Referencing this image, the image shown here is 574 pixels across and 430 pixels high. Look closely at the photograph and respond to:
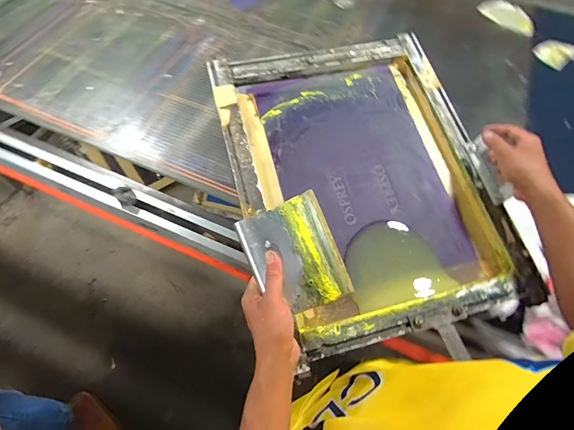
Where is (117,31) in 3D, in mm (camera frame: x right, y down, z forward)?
(-482, -523, 988)

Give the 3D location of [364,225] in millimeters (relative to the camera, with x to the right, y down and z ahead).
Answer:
(129, 18, 576)

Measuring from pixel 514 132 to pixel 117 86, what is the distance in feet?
2.92

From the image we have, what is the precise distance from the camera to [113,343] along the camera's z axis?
137.7 centimetres

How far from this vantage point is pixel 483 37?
1.05 metres

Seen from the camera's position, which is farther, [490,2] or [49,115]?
[490,2]

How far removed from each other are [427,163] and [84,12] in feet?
3.52

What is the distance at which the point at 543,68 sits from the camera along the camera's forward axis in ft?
3.25

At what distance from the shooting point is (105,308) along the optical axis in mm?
1436

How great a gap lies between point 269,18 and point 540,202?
34.41 inches

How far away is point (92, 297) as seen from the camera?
4.758ft

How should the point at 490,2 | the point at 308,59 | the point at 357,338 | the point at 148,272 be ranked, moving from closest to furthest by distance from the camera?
the point at 357,338 → the point at 308,59 → the point at 490,2 → the point at 148,272

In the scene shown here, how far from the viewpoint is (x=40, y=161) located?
74.7 centimetres

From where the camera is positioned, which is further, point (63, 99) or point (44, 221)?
point (44, 221)

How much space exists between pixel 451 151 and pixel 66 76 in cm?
95.0

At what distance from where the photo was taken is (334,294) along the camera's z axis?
16.97 inches

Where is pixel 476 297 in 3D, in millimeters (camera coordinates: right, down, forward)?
(284, 124, 518)

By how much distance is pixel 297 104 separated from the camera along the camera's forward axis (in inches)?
25.61

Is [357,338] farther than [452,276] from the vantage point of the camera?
No

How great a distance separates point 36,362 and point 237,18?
1.44 metres

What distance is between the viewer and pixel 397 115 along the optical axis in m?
0.65

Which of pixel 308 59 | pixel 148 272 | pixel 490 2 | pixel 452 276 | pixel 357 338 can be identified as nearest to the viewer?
pixel 357 338

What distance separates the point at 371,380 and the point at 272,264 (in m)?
0.20
